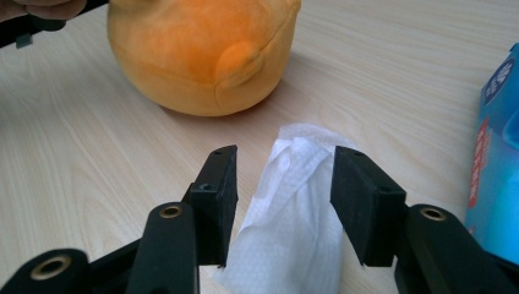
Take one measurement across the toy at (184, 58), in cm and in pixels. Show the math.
Real size ≈ 12.8 cm
Edge pixels: (116, 58), (288, 58)
Size in the image = 288 - 116 = 172 px
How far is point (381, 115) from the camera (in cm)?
20.1
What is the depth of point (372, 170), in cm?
8.0
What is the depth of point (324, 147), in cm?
18.6
